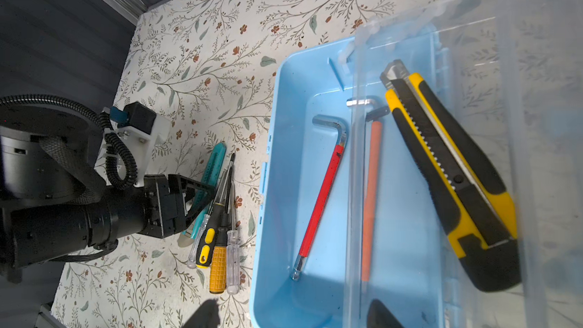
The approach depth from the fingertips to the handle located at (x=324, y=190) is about 7 inches.
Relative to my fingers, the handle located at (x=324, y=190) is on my right.
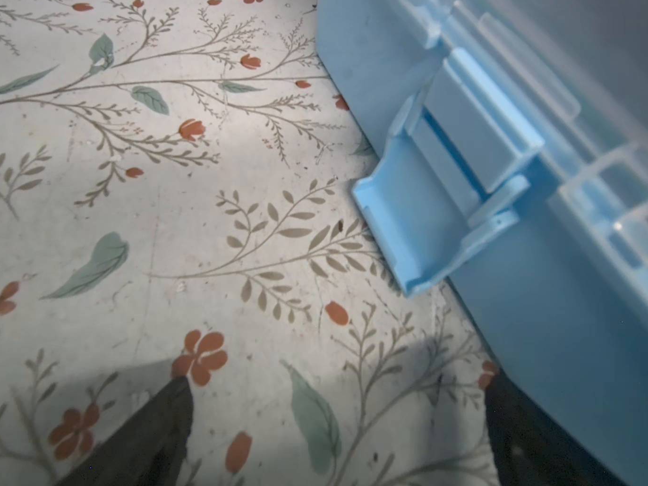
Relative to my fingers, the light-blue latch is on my right.
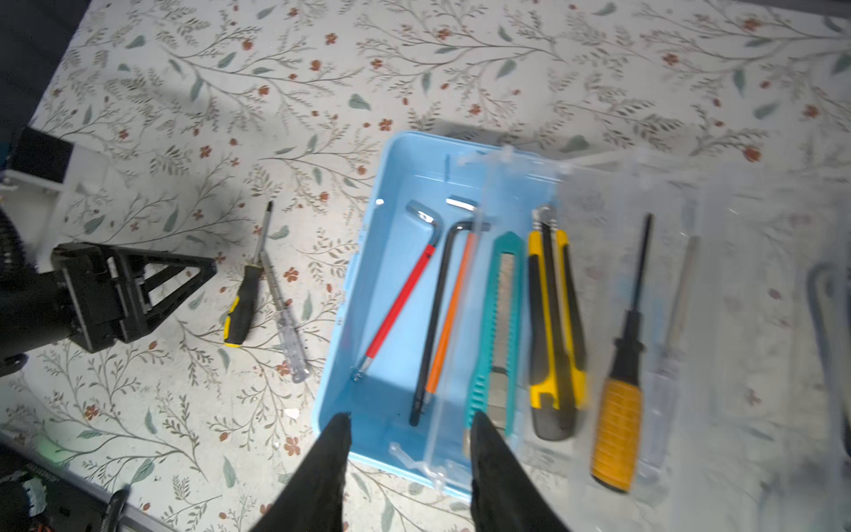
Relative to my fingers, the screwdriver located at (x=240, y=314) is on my left.
